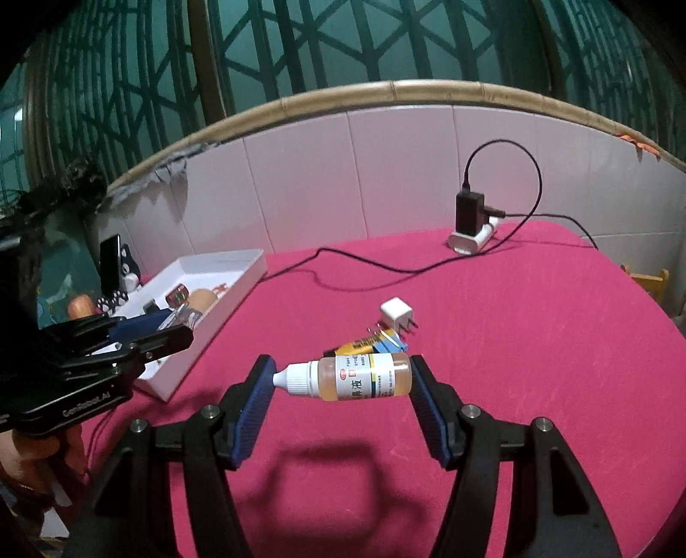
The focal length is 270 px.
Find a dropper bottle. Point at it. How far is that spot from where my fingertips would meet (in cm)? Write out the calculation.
Where the fingertips would meet: at (342, 362), depth ~ 12.9 cm
Dropper bottle: at (380, 374), depth ~ 10.5 cm
Ahead = object depth - fingertip depth = 10.5 - 12.9 = -2.4 cm
Right of the fingertips ~ 1.5 cm
Down from the fingertips ~ -0.1 cm
Straight-line distance = sqrt(ahead**2 + right**2 + down**2) = sqrt((-2.4)**2 + 1.5**2 + (-0.1)**2) = 2.8 cm
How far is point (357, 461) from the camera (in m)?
0.174
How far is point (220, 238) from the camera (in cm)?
52.2
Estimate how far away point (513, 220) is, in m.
0.466
